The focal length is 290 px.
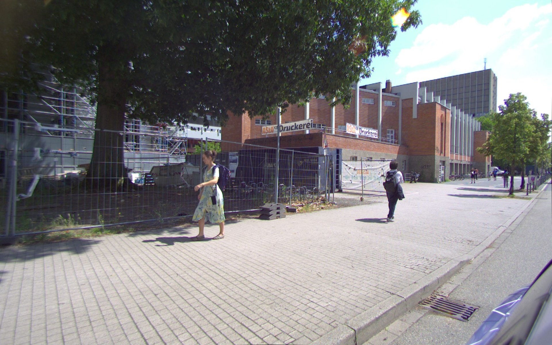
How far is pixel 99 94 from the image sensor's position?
1092 centimetres

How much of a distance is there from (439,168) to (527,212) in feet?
81.3

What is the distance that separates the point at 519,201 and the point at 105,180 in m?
19.7

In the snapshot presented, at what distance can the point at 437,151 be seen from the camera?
32595mm

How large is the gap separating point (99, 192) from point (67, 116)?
13486mm

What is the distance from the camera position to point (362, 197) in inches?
541

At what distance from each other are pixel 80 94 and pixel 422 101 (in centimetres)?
3614

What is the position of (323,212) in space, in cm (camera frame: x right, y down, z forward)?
(169, 135, 933)

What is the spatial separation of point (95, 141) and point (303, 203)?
9.32m

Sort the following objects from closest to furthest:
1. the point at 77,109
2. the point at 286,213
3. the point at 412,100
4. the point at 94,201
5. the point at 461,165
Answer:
the point at 286,213
the point at 94,201
the point at 77,109
the point at 412,100
the point at 461,165

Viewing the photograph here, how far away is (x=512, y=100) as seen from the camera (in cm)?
1760

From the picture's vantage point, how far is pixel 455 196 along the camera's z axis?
626 inches

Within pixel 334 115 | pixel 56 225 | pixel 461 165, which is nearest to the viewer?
pixel 56 225

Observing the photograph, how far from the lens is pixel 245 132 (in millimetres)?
28447

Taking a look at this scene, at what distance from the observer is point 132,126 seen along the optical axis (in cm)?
3151

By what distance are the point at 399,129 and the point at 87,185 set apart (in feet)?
110

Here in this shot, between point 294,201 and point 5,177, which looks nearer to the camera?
point 294,201

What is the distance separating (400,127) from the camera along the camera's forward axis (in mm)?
35226

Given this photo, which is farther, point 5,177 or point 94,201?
point 5,177

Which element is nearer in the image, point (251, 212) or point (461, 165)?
point (251, 212)

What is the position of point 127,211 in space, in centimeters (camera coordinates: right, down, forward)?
(-423, 118, 833)

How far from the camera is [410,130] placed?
3453cm

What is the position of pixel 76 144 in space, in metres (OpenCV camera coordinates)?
(-13.96, -1.67, 20.29)
